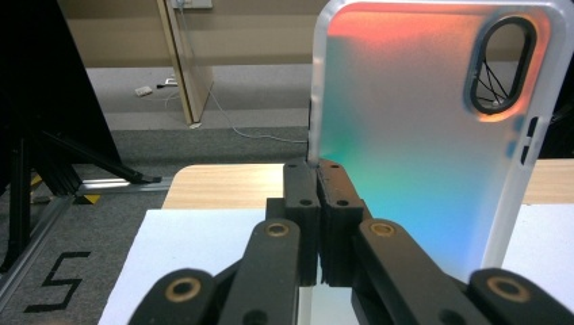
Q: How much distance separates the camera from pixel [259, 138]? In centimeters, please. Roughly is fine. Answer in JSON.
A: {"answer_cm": 159}
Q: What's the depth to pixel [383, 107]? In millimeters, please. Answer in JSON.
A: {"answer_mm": 124}
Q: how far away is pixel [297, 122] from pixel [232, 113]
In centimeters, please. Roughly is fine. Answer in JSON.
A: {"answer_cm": 41}
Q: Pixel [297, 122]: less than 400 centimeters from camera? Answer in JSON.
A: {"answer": true}
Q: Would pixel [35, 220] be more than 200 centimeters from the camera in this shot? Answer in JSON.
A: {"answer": false}
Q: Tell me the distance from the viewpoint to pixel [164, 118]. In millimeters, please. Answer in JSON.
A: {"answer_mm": 1735}
